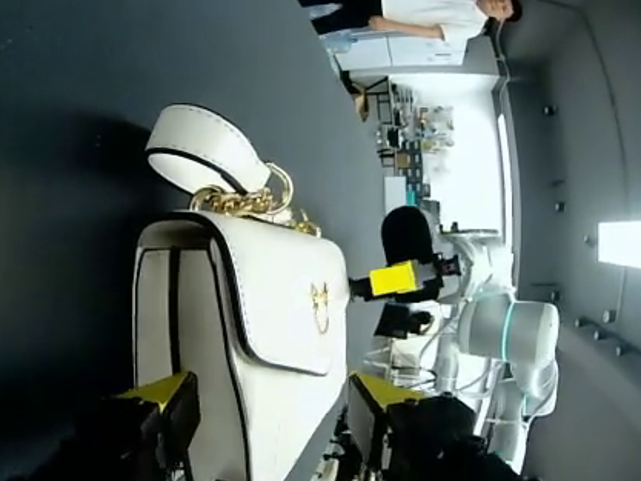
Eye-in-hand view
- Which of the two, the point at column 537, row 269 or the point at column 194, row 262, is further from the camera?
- The point at column 537, row 269
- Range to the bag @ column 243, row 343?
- 0.10 m
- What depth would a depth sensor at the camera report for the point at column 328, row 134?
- 0.47 m
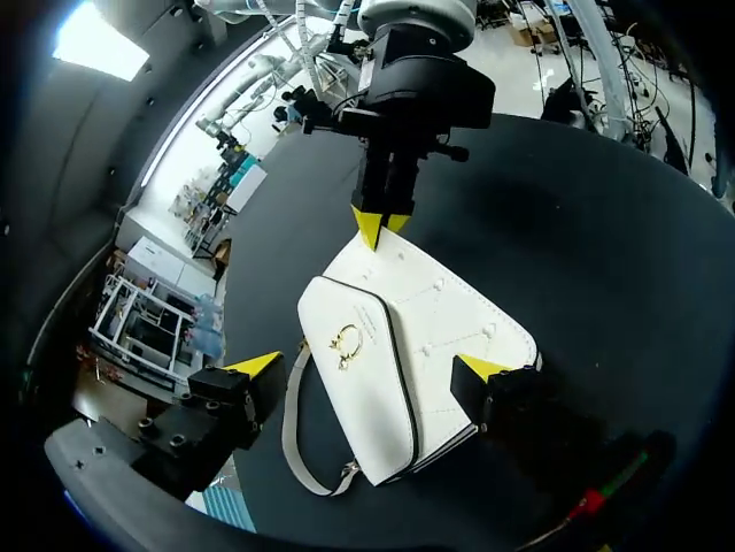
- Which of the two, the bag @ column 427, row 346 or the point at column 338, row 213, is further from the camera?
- The point at column 338, row 213
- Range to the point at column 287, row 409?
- 0.26 m
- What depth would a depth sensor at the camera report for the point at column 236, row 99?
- 1.02 m
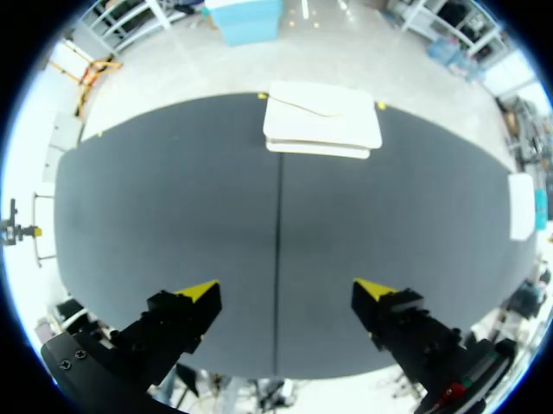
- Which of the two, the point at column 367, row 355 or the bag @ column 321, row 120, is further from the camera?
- The point at column 367, row 355
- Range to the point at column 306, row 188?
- 0.33 m
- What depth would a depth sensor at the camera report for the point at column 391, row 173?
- 0.33 m
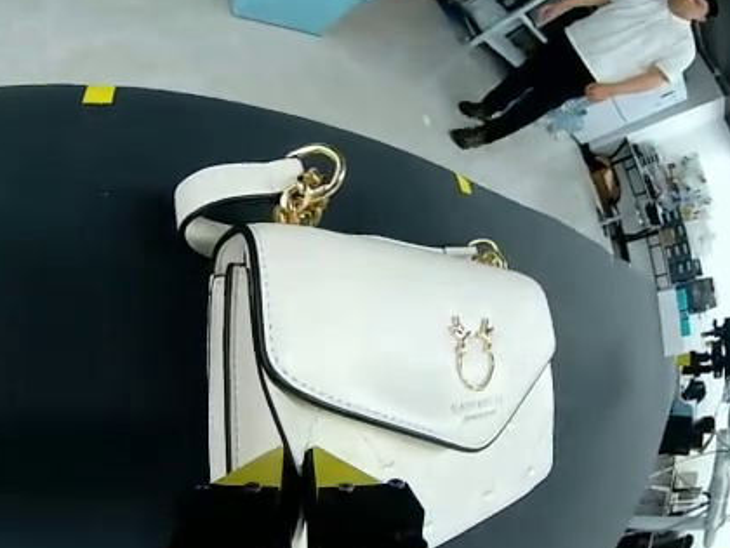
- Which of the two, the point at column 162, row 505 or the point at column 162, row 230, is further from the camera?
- The point at column 162, row 230
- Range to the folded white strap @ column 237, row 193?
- 0.15 m
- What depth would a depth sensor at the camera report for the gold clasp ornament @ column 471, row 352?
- 0.15 m
